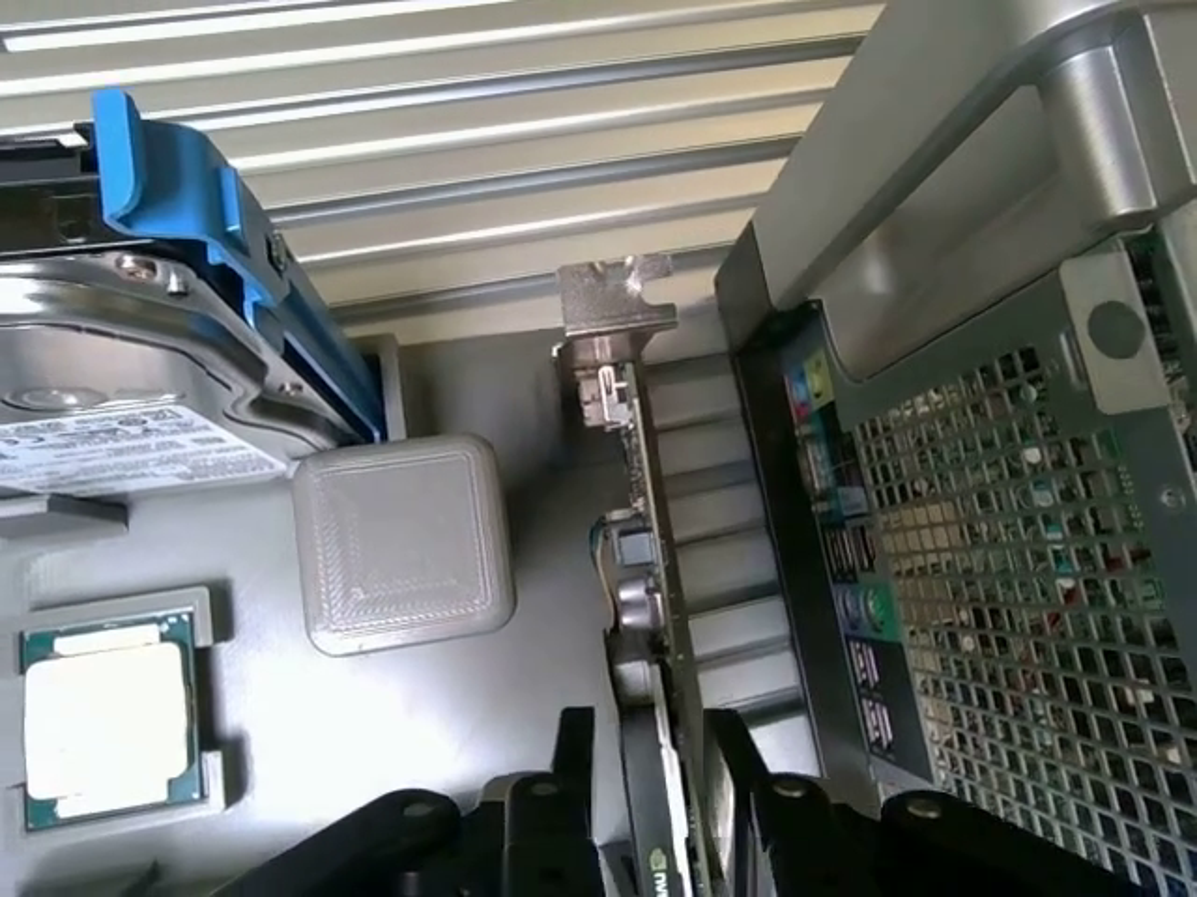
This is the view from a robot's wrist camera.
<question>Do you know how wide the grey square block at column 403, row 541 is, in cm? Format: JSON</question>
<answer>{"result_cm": 2.9}</answer>
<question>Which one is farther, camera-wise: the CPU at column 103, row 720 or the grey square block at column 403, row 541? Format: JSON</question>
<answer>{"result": "CPU"}</answer>
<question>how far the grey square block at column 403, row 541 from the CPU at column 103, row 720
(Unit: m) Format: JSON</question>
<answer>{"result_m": 0.167}</answer>
